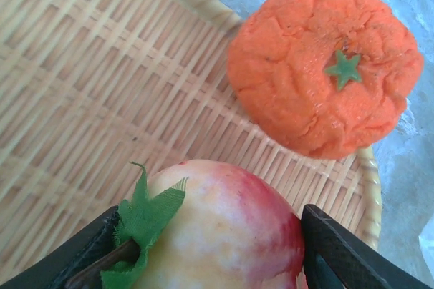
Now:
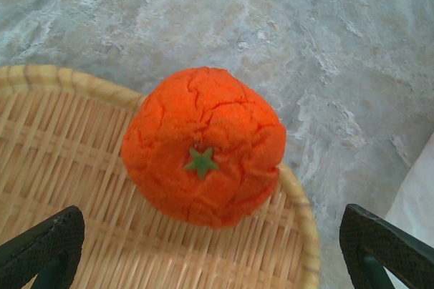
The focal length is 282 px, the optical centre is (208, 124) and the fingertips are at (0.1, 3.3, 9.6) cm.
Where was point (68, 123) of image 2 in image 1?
[144, 21]
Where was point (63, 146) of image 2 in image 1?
[133, 45]
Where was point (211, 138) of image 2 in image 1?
[366, 42]
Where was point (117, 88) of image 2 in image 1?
out of view
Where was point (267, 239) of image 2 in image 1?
[327, 197]
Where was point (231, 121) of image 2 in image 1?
[391, 30]
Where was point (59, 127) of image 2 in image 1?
[134, 23]
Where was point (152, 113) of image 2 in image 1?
[302, 0]
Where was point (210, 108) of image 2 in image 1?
[370, 10]
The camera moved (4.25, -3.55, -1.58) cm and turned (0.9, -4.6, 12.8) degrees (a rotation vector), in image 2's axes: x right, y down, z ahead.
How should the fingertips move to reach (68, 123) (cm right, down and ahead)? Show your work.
In image 1: (144, 21)
Lens distortion: small
With the camera's turn undone = (144, 21) rotated by (-0.9, 4.6, -12.8) degrees = (147, 42)
Shift in y = 42 - 123 = -81 px
Pixels from centre = 42 - 124 = -82 px
Depth = (focal length * move down - pixels from centre * move ahead) / shift = (282 * (-3.55) - (-82) * (-1.58)) / (-81) = (-1001.1 - 129.56) / (-81) = -1130.66 / (-81) = 14.0 cm
Right of the camera = (x - centre x) * depth / focal length = (68 - 208) * 14.0 / 282 = -7.0 cm
Down from the camera = (y - centre y) * depth / focal length = (123 - 124) * 14.0 / 282 = 0.0 cm
Offset = (right, down, depth) - fingertips = (-7.0, 0.0, 14.0) - (0.1, 3.3, 9.6) = (-7.1, -3.3, 4.4) cm
Between the fingers? no
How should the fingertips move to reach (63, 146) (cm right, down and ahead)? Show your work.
In image 1: (133, 45)
Lens distortion: small
With the camera's turn undone = (133, 45) rotated by (-0.9, 4.6, -12.8) degrees = (142, 67)
Shift in x = 142 - 63 = 79 px
Pixels from centre = 142 - 208 = -66 px
Depth = (focal length * move right - pixels from centre * move ahead) / shift = (282 * 4.25 - (-66) * (-1.58)) / 79 = (1198.5 - 104.28) / 79 = 1094.22 / 79 = 13.9 cm
Right of the camera = (x - centre x) * depth / focal length = (63 - 208) * 13.9 / 282 = -7.1 cm
Down from the camera = (y - centre y) * depth / focal length = (146 - 124) * 13.9 / 282 = 1.1 cm
Offset = (right, down, depth) - fingertips = (-7.1, 1.1, 13.9) - (0.1, 3.3, 9.6) = (-7.2, -2.2, 4.3) cm
Between the fingers? no
